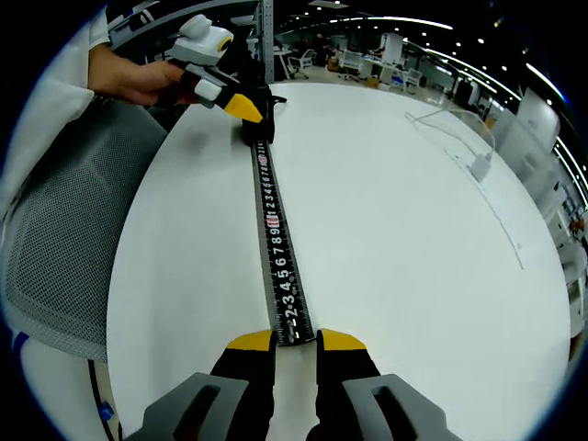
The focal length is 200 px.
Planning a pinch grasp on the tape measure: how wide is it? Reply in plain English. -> The tape measure is approximately 2.6cm in width.
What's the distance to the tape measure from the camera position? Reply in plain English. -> From the lens, the tape measure is about 12.9cm away.
